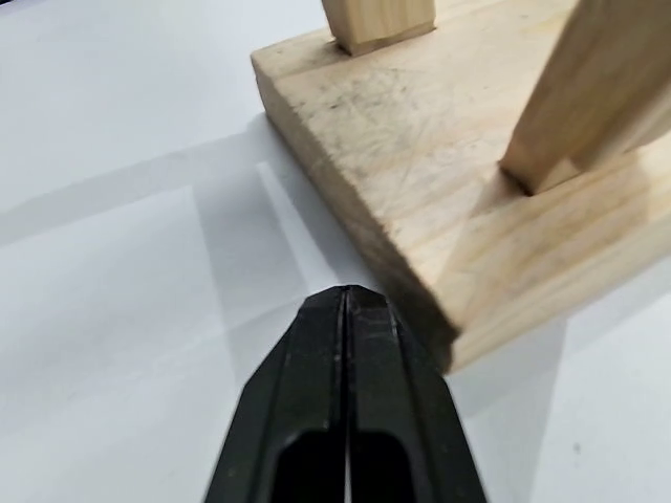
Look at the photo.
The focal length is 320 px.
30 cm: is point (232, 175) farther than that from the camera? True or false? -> False.
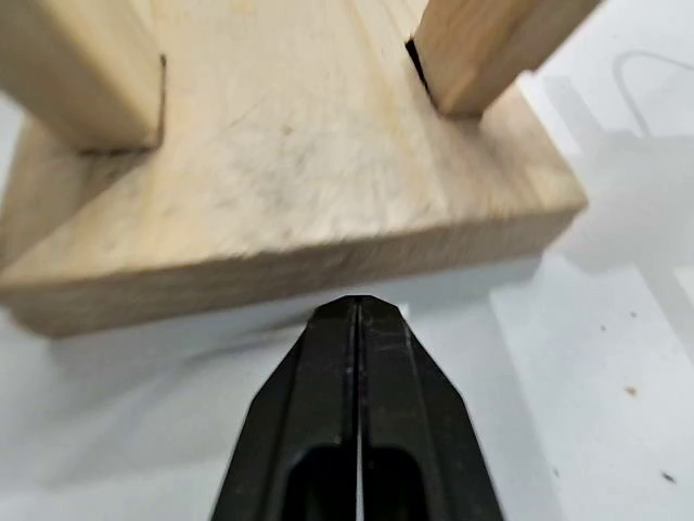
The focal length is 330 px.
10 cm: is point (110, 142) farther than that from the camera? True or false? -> False.
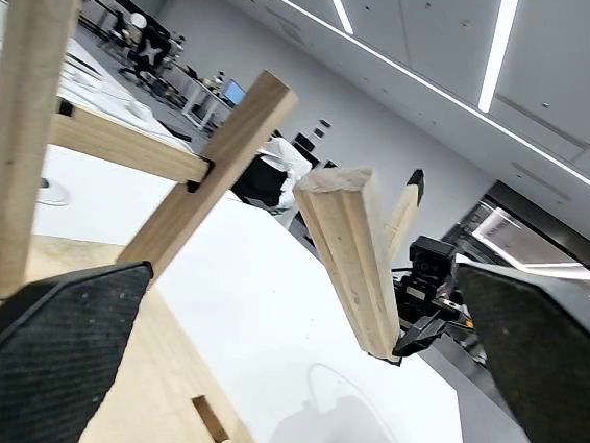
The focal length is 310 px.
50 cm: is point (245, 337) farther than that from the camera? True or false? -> False.
